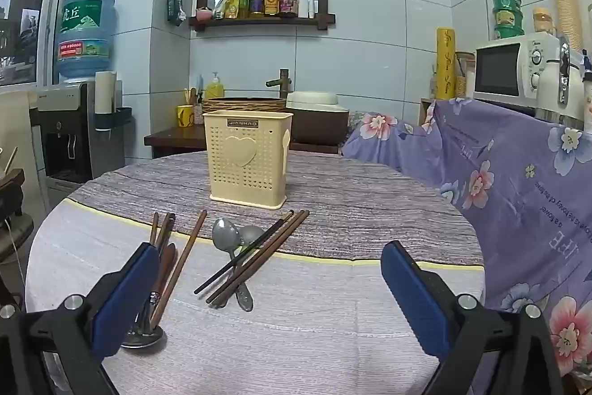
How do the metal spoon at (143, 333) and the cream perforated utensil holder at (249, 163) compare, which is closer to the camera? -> The metal spoon
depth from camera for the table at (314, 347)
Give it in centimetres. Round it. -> About 19 centimetres
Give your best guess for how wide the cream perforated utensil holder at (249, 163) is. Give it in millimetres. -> About 137 millimetres
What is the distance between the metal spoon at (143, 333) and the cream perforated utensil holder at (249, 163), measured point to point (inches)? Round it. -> About 12 inches
